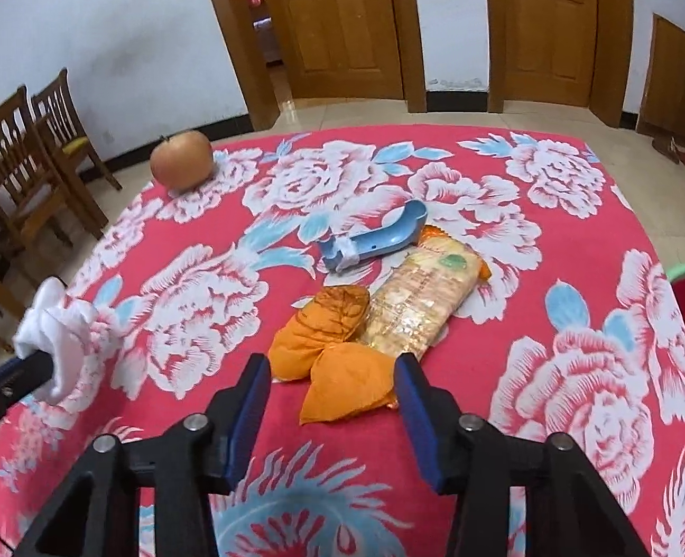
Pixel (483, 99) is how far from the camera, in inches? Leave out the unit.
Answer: 57.1
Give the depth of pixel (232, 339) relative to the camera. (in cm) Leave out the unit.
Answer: 18.8
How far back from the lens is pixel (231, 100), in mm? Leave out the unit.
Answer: 1566
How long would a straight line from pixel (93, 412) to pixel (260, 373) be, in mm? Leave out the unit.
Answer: 165
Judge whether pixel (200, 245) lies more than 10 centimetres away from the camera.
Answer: yes
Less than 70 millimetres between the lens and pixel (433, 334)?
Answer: no
